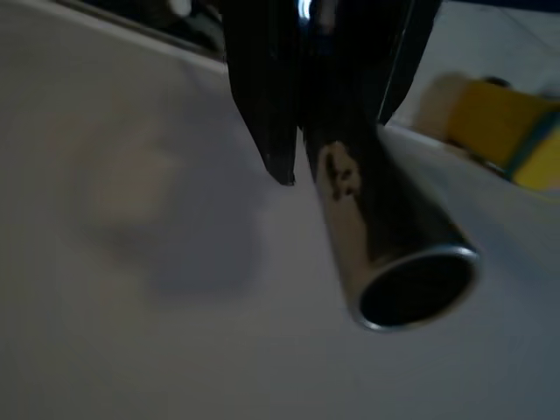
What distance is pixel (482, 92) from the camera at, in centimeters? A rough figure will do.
Relative to the camera, pixel (482, 92) sits at a depth of 84 centimeters.
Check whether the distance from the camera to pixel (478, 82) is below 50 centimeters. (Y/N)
N
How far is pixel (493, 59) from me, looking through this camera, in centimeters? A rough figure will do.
Pixel (493, 59) lies at roughly 86 centimeters from the camera.
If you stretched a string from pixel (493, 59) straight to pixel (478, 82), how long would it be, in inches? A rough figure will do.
The vector from pixel (493, 59) to pixel (478, 82) has a length of 3 inches.
